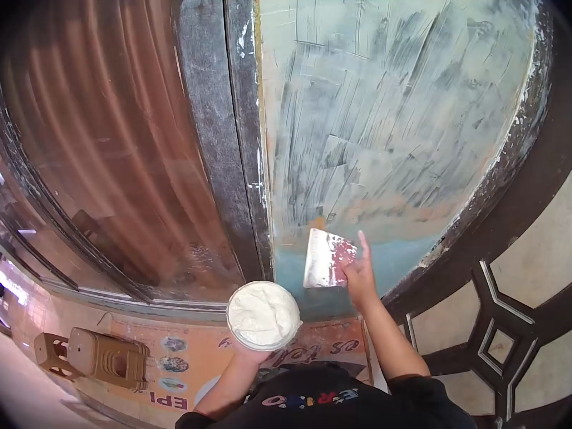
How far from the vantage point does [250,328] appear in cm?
39.4

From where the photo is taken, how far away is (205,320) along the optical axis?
1.176 m

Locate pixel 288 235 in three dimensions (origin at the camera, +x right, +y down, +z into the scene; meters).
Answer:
(0.005, 0.052, 0.543)

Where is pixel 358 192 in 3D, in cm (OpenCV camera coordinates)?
(15.0, -4.7, 43.8)

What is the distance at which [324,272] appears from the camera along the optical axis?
432mm

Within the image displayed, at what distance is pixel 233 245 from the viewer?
1.913ft

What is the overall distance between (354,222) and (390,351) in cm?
31.4

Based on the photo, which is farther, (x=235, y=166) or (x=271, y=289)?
(x=271, y=289)

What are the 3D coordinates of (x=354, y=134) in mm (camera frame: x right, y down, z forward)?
(114, -133, 337)

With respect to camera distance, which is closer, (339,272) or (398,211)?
(339,272)

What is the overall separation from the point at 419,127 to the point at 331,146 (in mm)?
170

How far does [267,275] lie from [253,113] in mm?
551

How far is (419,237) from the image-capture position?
0.618m

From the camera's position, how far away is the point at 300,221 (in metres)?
0.503

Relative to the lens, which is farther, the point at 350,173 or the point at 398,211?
the point at 398,211

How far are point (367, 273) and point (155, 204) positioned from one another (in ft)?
2.479

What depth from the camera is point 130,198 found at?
2.469 ft

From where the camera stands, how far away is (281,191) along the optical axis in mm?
430

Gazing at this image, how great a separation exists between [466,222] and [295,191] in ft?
1.720

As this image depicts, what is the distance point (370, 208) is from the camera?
48.3 cm

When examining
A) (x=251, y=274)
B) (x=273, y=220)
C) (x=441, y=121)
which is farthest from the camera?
(x=251, y=274)

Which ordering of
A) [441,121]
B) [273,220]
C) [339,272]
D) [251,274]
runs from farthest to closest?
[251,274] > [273,220] > [339,272] > [441,121]

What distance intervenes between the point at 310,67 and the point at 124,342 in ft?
5.545
